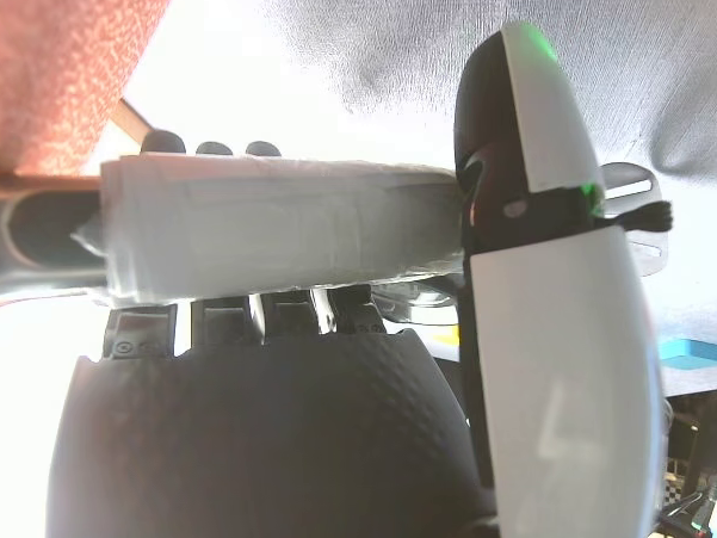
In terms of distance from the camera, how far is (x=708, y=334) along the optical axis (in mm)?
307

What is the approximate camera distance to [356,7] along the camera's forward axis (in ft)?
0.431

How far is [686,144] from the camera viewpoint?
144 mm

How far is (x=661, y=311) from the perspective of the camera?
11.44 inches

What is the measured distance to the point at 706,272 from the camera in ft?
0.731

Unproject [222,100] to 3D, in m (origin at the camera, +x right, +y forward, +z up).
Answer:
(-0.071, 0.201, 0.088)

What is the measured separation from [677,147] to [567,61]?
0.208ft

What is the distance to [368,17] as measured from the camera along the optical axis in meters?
0.134

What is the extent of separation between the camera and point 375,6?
0.423 feet

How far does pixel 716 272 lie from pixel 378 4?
0.247 meters

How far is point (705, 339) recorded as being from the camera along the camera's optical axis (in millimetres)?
317

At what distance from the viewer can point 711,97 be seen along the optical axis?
12.3 cm

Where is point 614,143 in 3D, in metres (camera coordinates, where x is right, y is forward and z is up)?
(0.106, 0.155, 0.052)

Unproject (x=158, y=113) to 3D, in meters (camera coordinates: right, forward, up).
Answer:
(-0.119, 0.225, 0.092)
